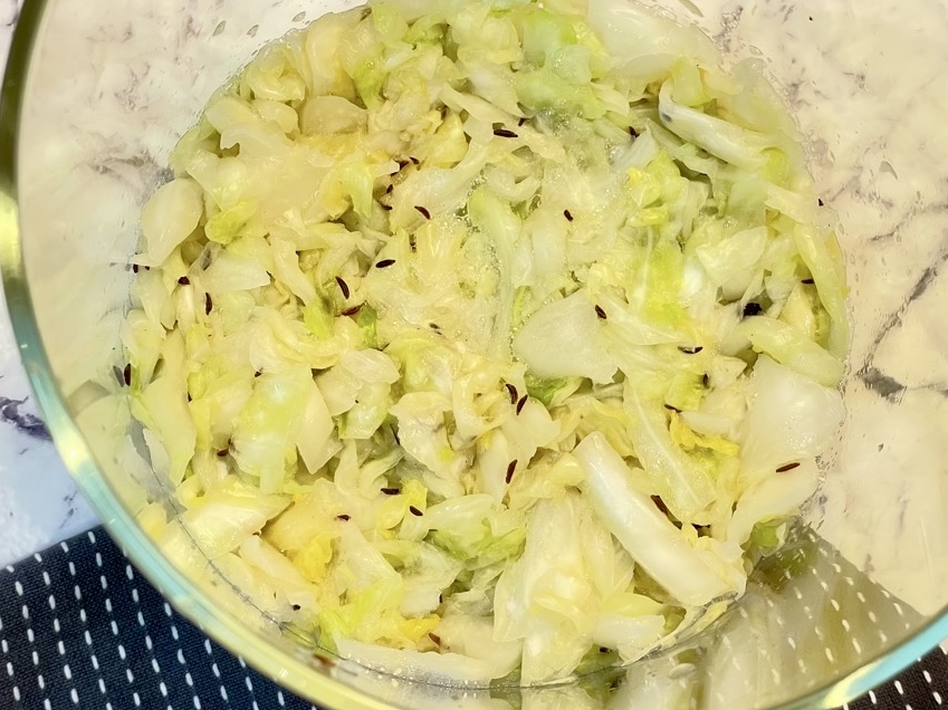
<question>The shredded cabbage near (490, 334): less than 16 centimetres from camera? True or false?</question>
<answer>false</answer>
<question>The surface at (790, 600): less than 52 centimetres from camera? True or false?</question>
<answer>true</answer>
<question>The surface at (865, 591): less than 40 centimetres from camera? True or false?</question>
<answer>true</answer>
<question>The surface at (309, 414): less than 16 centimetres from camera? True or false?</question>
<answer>false</answer>
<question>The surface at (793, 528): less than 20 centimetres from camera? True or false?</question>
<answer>false</answer>
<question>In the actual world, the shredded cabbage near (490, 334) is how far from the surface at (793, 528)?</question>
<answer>~0.082 metres</answer>
